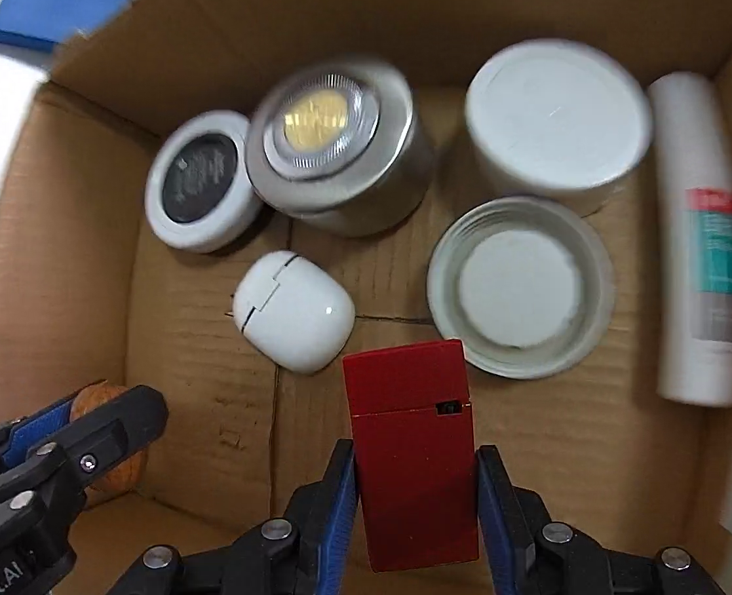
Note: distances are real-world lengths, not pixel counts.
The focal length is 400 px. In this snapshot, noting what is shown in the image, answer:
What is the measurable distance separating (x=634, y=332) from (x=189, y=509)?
27.1 centimetres

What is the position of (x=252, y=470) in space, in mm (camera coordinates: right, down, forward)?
(-65, 92, 200)

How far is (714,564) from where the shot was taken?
0.085 metres

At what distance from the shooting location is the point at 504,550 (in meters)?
0.072

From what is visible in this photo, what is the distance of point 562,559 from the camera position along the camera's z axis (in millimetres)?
60

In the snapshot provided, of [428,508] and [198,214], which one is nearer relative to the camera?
[428,508]

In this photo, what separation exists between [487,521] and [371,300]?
0.114m

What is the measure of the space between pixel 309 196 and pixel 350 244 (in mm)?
49

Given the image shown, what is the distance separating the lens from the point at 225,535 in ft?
0.624

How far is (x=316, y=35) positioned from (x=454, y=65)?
6.6 centimetres

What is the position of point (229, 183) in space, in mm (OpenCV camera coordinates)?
(-69, -59, 189)

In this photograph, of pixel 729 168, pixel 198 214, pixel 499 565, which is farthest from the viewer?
pixel 198 214

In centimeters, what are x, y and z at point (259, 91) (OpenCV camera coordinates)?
(-6.4, -11.9, 20.3)

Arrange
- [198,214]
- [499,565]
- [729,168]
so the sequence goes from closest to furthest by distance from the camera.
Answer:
[499,565] < [729,168] < [198,214]

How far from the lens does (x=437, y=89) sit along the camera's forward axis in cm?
18.6

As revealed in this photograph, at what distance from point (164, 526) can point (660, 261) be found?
300 millimetres

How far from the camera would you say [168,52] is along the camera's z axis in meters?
0.162

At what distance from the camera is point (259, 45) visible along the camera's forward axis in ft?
0.539

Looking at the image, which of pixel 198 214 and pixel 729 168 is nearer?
pixel 729 168

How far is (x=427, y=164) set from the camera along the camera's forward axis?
0.560ft

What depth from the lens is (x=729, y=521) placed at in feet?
0.282

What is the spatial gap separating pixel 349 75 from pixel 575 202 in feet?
0.332

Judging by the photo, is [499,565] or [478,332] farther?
[478,332]
